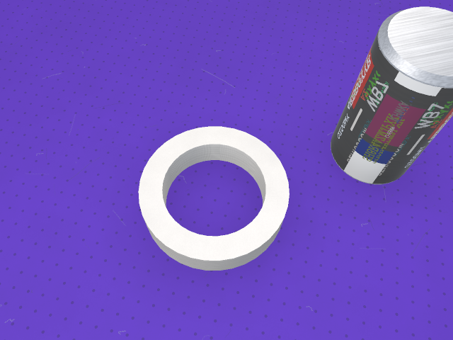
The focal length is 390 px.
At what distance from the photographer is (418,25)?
233 millimetres

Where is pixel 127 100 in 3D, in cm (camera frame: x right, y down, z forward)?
(-9.0, -6.3, 35.6)

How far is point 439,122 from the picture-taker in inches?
9.65

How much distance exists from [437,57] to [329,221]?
136 mm

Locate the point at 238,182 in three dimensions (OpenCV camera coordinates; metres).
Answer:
(0.009, 0.010, 0.315)

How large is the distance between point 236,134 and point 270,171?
42 mm

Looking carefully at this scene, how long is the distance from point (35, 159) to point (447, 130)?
0.357 meters

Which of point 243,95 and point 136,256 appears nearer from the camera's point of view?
point 136,256

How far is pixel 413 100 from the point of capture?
227 mm

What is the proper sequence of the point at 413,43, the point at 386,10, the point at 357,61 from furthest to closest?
1. the point at 386,10
2. the point at 357,61
3. the point at 413,43

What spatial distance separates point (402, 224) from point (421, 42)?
0.140 m

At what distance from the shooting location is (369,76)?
246 mm

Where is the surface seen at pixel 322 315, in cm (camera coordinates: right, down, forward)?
(6.5, 9.9, 26.5)

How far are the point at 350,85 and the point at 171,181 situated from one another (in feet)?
0.636

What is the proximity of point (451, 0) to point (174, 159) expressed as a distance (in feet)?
1.218

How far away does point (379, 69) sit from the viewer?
23.3 cm

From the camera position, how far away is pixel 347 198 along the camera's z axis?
12.20 inches

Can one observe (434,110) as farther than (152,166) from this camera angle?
No

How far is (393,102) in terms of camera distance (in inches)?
9.32

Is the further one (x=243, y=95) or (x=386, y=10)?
(x=386, y=10)

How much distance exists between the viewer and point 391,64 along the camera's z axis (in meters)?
0.222

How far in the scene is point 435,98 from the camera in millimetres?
222

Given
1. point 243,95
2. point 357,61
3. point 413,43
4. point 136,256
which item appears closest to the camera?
point 413,43
